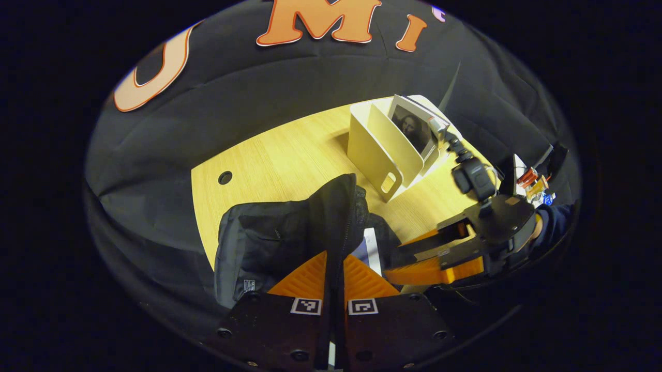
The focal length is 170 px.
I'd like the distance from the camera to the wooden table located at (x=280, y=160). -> Close to 46.4 cm.
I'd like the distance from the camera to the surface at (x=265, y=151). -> Close to 47.6 cm.
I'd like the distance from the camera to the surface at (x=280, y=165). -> Close to 45.7 cm.
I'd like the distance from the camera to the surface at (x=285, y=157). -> Close to 46.9 cm.
